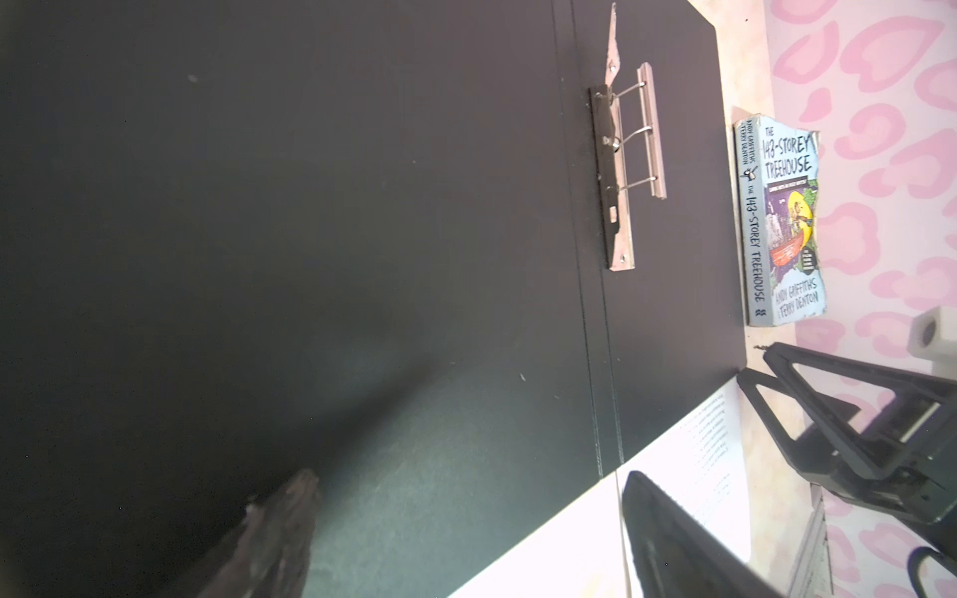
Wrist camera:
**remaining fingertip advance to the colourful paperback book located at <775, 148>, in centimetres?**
31

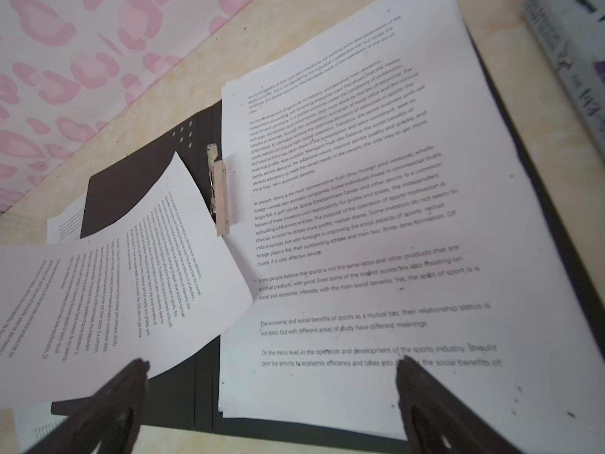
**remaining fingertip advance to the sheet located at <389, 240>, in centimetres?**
8

